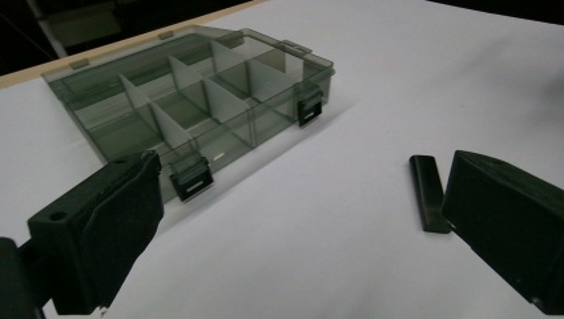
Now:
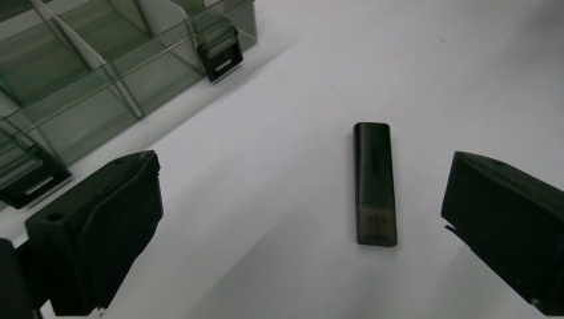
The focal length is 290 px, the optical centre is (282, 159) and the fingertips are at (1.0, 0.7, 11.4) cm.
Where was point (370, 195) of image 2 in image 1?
[429, 199]
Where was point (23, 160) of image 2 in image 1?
[198, 166]
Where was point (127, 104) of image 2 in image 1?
[250, 137]
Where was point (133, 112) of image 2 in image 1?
[250, 143]
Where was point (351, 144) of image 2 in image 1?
[409, 169]
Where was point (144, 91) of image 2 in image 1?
[259, 130]
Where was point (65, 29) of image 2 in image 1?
[211, 87]
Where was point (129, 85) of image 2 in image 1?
[256, 125]
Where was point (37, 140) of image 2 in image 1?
[203, 154]
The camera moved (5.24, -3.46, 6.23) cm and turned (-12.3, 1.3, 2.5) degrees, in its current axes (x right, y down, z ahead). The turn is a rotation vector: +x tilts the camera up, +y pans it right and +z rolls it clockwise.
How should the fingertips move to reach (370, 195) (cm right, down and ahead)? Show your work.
In image 1: (429, 199)
Lens distortion: small
Corrected for the turn = (429, 199) rotated by (12.3, -1.3, -2.5) degrees = (420, 130)
Parallax in y = 130 − 195 = -65 px
Pixels from centre = 130 − 159 = -29 px
Depth = (focal length × move down − pixels from centre × move ahead) / parallax = (290 × (-3.46) − (-29) × 6.23) / (-65) = (-1003.4 − (-180.67)) / (-65) = -822.73 / (-65) = 12.7 cm
Right of the camera = (x − centre x) × depth / focal length = (370 − 282) × 12.7 / 290 = 3.9 cm
Down from the camera = (y − centre y) × depth / focal length = (195 − 159) × 12.7 / 290 = 1.6 cm
Offset = (right, down, depth) − fingertips = (3.9, 1.6, 12.7) − (1.0, 0.7, 11.4) = (2.9, 0.9, 1.3) cm
Between the fingers? maybe
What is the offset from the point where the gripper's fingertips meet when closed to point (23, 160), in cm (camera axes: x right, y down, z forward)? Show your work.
In image 1: (198, 166)
Lens distortion: small
Corrected for the turn = (198, 166) rotated by (12.3, -1.3, -2.5) degrees = (188, 107)
Parallax in x = 188 − 23 = 165 px
Pixels from centre = 188 − 282 = -94 px
Depth = (focal length × move right − pixels from centre × move ahead) / parallax = (290 × 5.24 − (-94) × 6.23) / 165 = (1519.6 − (-585.62)) / 165 = 2105.22 / 165 = 12.8 cm
Right of the camera ≈ -11.6 cm
Down from the camera ≈ 0.0 cm
Offset = (right, down, depth) − fingertips = (-11.6, 0.0, 12.8) − (1.0, 0.7, 11.4) = (-12.6, -0.7, 1.4) cm
Between the fingers? no
